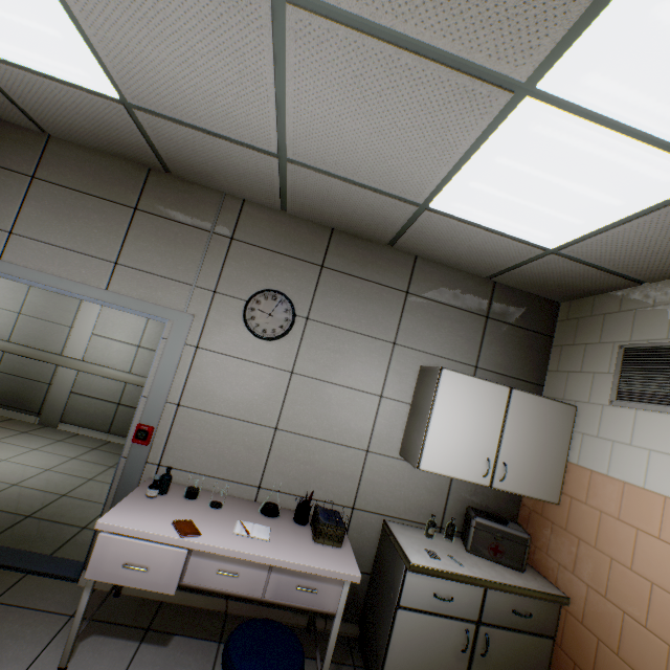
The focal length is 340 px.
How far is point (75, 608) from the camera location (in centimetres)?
232

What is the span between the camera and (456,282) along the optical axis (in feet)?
10.4

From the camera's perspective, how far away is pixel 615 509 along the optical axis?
7.46 feet

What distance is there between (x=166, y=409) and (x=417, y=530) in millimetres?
2306

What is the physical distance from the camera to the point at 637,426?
2.29 meters

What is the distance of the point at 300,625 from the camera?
107 inches

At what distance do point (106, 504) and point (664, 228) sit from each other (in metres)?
4.16

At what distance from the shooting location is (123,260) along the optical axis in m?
2.76

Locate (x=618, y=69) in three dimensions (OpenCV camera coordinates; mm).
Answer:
(978, -917, 1157)

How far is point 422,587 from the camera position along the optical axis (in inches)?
90.1

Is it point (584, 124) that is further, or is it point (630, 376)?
point (630, 376)

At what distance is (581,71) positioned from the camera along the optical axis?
1195 millimetres

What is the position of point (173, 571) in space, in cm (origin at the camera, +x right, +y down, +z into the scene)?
(-93, 136, 193)

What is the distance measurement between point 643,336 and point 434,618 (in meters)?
2.47

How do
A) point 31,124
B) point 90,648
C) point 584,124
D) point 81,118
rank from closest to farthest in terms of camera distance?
point 584,124, point 90,648, point 81,118, point 31,124

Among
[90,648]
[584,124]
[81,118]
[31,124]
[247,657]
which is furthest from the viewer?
[31,124]

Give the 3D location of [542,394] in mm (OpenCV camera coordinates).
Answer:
(1975, 562, 3184)

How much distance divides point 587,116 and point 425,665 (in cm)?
326

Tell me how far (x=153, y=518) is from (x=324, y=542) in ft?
3.72

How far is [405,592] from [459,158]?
2.73 m

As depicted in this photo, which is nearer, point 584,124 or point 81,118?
point 584,124

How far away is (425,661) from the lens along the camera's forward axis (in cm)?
226
